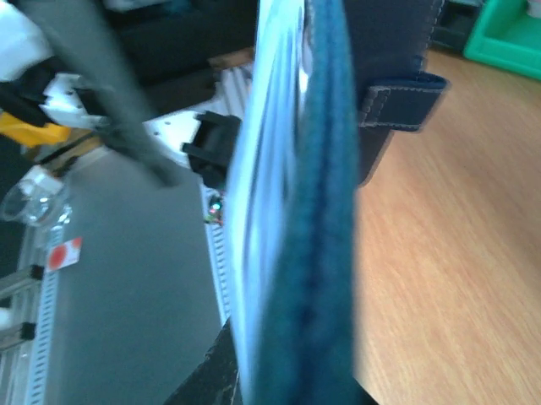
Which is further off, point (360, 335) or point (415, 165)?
Point (415, 165).
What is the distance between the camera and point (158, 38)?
0.159 m.
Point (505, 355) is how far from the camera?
0.324 m.
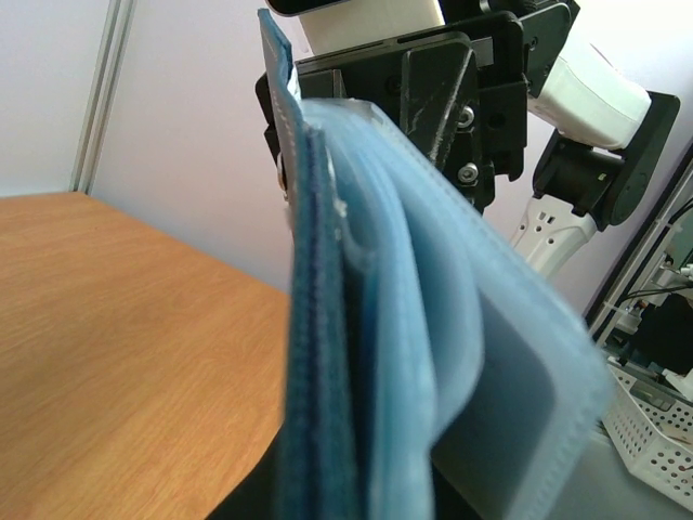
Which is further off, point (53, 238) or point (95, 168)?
Point (95, 168).
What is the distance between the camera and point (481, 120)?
0.161 m.
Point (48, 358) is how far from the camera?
0.427 m.
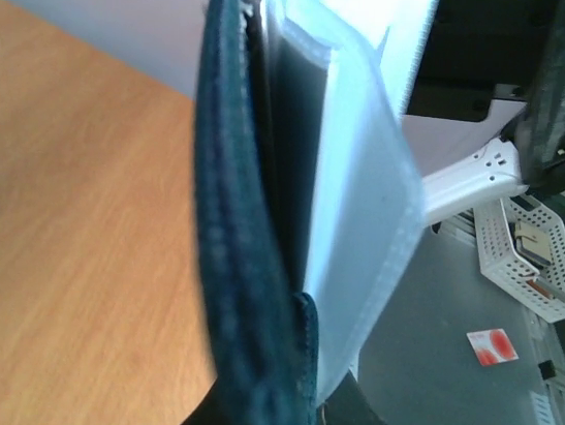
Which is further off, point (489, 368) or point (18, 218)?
Point (489, 368).
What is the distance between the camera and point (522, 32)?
0.177 m.
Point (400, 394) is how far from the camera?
0.552 m.
